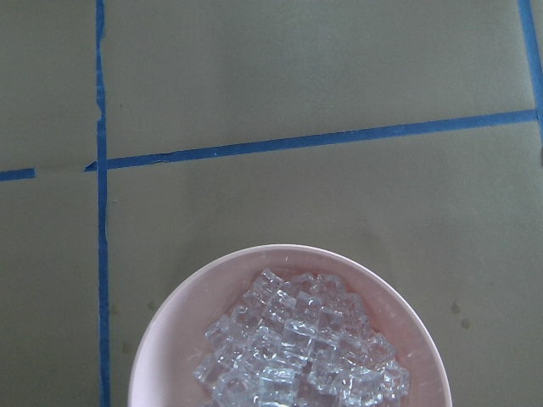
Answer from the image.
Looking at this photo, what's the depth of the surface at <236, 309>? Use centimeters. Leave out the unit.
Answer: 31.3
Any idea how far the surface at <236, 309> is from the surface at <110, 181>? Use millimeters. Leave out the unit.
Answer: 182
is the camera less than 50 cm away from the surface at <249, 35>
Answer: yes
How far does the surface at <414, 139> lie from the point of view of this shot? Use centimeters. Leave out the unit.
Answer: 35.1
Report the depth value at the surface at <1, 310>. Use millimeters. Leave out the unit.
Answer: 384
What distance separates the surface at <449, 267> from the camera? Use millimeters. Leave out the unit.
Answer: 335
